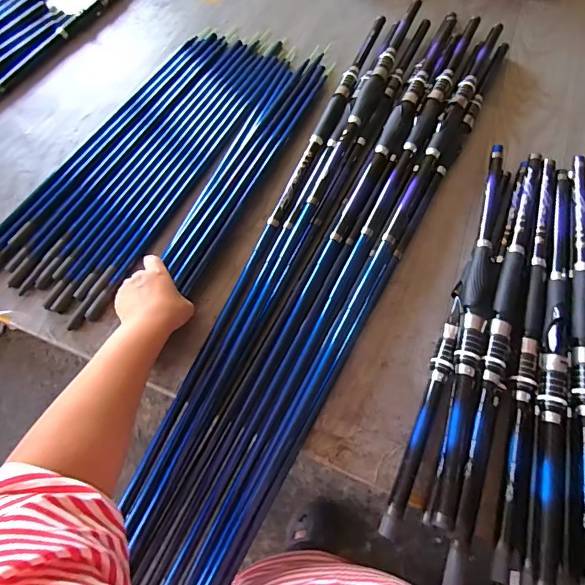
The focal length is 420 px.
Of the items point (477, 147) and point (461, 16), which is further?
point (461, 16)

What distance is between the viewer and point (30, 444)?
13.68 inches

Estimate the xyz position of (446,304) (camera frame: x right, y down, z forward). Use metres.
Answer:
(0.209, 0.013, 0.573)

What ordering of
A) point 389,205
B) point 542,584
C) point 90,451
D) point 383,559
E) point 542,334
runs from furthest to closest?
point 383,559, point 389,205, point 542,334, point 542,584, point 90,451

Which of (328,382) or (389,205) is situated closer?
(328,382)

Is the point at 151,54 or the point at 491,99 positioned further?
the point at 151,54

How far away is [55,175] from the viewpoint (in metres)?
0.654

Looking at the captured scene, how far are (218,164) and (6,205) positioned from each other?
13.08 inches

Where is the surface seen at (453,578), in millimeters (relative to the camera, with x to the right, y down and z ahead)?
(160, 279, 455)

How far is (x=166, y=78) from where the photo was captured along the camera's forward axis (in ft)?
2.440

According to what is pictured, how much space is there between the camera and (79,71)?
747mm

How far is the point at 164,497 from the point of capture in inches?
19.50

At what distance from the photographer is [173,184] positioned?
655 mm

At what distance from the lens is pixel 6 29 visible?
767 mm

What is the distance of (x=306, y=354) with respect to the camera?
0.552m

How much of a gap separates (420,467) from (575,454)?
0.165 metres

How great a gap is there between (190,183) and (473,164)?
17.85 inches

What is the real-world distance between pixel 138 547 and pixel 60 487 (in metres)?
0.207

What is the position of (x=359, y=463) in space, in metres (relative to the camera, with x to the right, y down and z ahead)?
(0.078, 0.192, 0.509)

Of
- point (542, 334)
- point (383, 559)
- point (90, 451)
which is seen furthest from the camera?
point (383, 559)

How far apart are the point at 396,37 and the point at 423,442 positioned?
0.666 m

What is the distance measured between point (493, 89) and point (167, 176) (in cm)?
59.5

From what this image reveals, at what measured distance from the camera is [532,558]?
453mm
